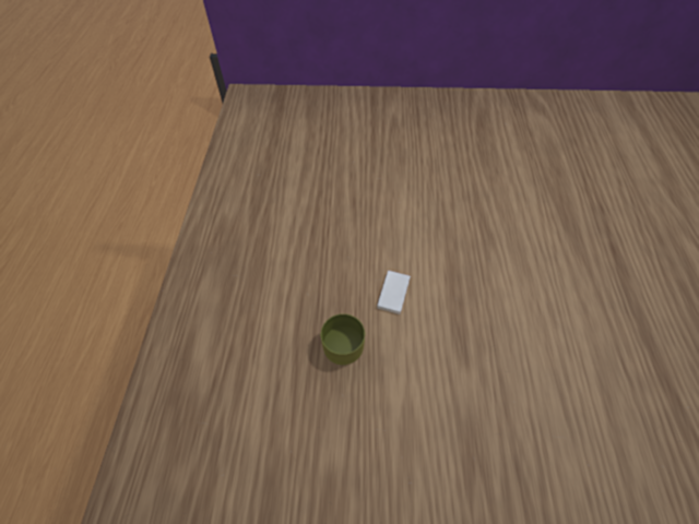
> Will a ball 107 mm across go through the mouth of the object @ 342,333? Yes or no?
No
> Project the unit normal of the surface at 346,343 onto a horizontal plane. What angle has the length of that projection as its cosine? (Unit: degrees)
90°
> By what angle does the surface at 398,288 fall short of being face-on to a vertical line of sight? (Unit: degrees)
0°
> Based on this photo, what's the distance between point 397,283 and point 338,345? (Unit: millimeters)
142 mm
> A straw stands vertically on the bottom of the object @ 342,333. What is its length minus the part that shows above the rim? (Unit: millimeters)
37 mm
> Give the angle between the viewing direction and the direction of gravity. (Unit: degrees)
35°
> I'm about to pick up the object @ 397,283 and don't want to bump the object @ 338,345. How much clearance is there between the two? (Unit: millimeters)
52 mm
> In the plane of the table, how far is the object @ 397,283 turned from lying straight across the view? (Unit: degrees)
73°
